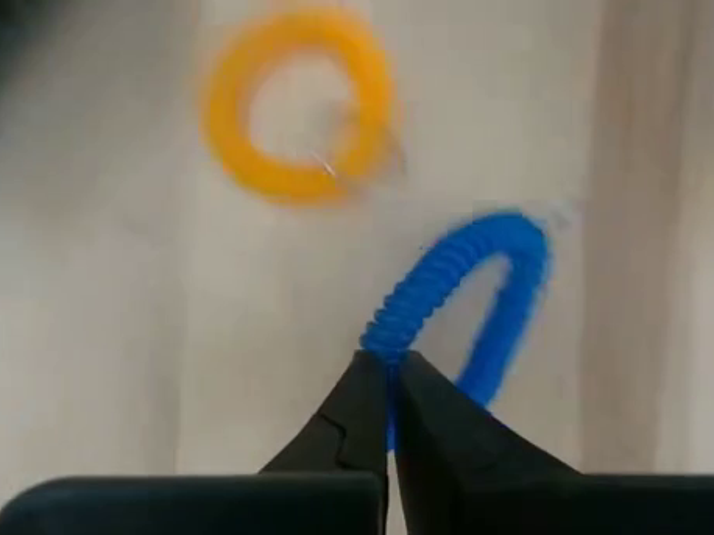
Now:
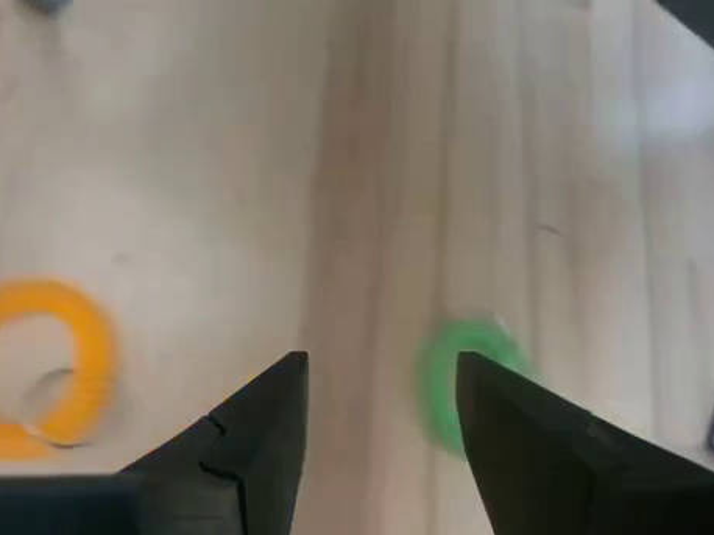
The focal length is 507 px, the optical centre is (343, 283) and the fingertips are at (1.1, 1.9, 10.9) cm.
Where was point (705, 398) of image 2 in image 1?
out of view
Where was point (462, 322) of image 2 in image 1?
out of view
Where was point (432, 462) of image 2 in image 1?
out of view
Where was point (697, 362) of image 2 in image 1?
out of view
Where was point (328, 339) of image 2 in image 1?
[626, 101]
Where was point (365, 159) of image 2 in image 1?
out of view
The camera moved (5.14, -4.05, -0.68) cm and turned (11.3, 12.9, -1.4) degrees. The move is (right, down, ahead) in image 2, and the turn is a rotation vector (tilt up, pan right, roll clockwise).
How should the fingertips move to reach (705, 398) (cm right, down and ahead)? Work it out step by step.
Same point in image 1: out of view, so can't triangulate
Depth by eye ≈ 20.5 cm
Right of the camera ≈ 14.8 cm
Down from the camera ≈ 4.7 cm
Offset = (right, down, depth) − fingertips = (14.8, 4.7, 20.5) − (1.1, 1.9, 10.9) = (13.7, 2.8, 9.6) cm
Between the fingers? no
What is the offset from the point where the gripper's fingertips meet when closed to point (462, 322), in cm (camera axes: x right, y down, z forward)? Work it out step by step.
Same point in image 1: out of view, so can't triangulate
Depth by eye ≈ 18.3 cm
Right of the camera = (x − centre x) × depth / focal length = (462 − 343) × 18.3 / 507 = 4.3 cm
Down from the camera = (y − centre y) × depth / focal length = (322 − 283) × 18.3 / 507 = 1.4 cm
Offset = (right, down, depth) − fingertips = (4.3, 1.4, 18.3) − (1.1, 1.9, 10.9) = (3.2, -0.5, 7.4) cm
Between the fingers? no
